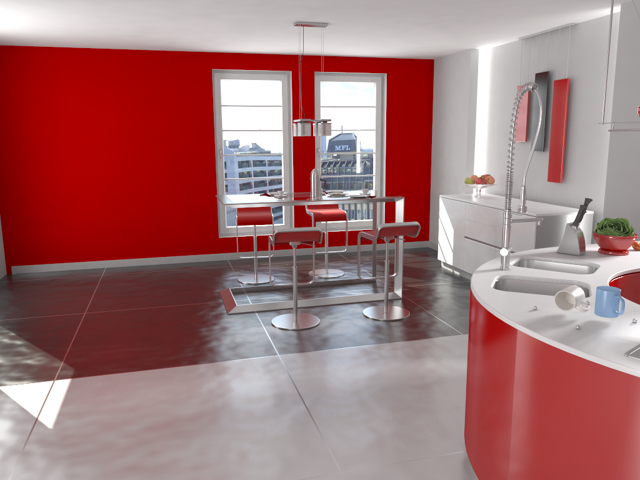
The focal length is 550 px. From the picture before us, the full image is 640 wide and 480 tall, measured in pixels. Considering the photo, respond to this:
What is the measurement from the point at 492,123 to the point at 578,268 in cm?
400

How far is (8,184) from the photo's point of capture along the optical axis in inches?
253

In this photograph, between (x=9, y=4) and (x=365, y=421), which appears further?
(x=9, y=4)

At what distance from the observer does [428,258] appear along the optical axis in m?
7.25

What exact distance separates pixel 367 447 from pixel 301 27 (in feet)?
13.1

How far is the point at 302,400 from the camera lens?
333 centimetres

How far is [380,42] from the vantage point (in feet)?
20.2

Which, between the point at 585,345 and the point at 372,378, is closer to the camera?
the point at 585,345

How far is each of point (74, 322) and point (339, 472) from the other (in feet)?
10.3

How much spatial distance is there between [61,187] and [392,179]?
4228 millimetres

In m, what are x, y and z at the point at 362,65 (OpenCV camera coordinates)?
(0.56, -2.29, 7.29)

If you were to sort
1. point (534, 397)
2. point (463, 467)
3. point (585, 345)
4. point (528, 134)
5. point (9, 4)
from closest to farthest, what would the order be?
point (585, 345) < point (534, 397) < point (463, 467) < point (9, 4) < point (528, 134)

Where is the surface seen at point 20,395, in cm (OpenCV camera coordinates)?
(-185, 96, 343)

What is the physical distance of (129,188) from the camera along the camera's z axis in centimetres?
678

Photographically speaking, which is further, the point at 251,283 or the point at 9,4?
the point at 251,283

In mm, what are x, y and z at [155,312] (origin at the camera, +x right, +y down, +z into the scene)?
(-1496, 664, 5054)

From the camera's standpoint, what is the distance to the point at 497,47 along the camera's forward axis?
21.2 ft

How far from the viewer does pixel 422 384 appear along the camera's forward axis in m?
3.55

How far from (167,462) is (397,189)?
18.5 ft

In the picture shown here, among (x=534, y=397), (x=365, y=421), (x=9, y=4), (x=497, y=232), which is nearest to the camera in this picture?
(x=534, y=397)

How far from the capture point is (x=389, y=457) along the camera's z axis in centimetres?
274

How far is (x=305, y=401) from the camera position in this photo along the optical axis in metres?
3.32

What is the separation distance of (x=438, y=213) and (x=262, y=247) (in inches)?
97.3
